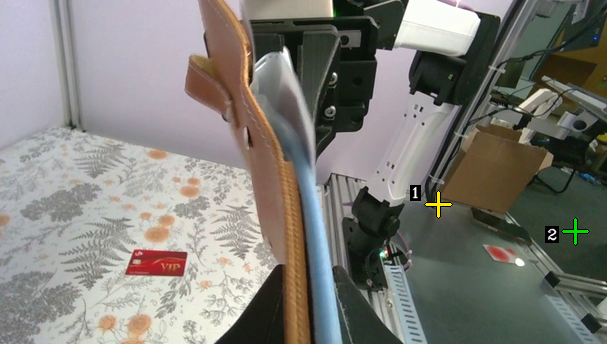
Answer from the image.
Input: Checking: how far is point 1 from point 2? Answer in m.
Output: roughly 2.803 m
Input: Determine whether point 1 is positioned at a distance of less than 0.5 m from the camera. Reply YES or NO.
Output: NO
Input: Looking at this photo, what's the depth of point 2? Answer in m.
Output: roughly 2.778 m
